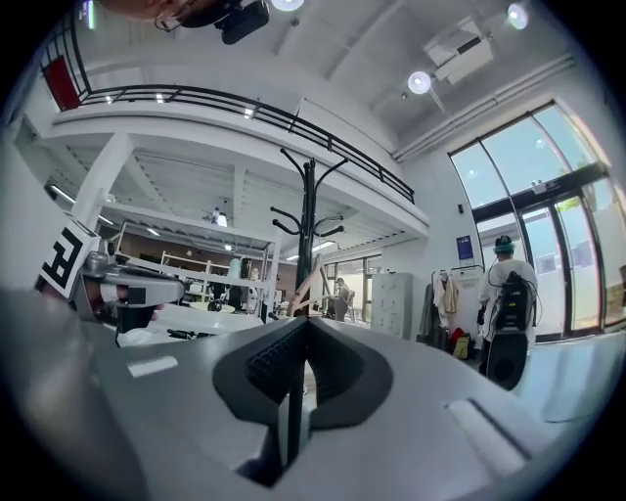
**Question:** Depth reading at the rack @ 305,220?
[1] 1.2 feet [2] 1.8 feet [3] 2.6 feet
**Answer:** [2]

**Question:** Depth-wise, which is further back, the surface at 447,276 or the surface at 366,120?
[1] the surface at 447,276 [2] the surface at 366,120
**Answer:** [2]

**Question:** What's the depth to the surface at 432,275?
[1] 12.0 feet [2] 8.0 feet
**Answer:** [2]

